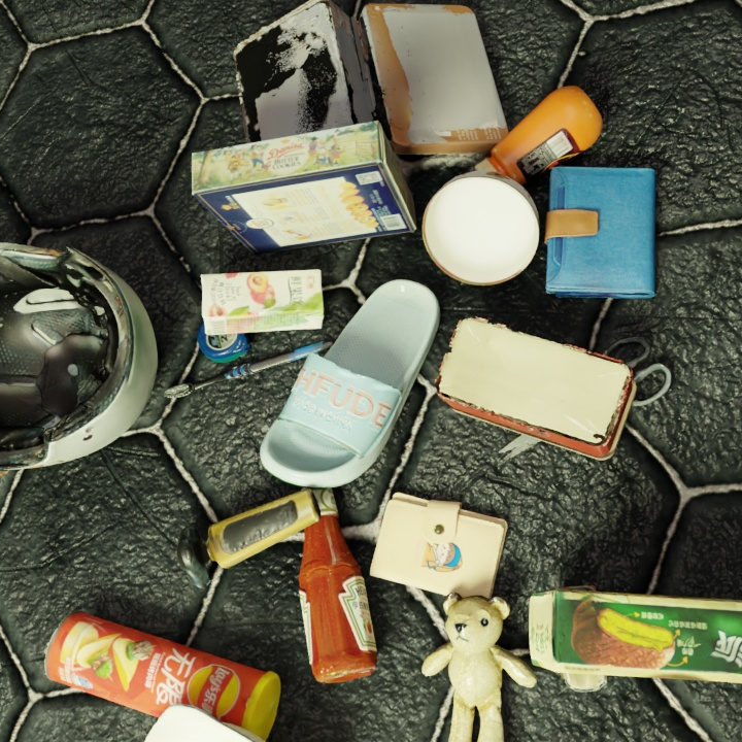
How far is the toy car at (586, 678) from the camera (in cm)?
83.1
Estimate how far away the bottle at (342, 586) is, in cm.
88.7
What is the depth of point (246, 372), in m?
0.974
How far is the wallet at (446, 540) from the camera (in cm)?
88.6
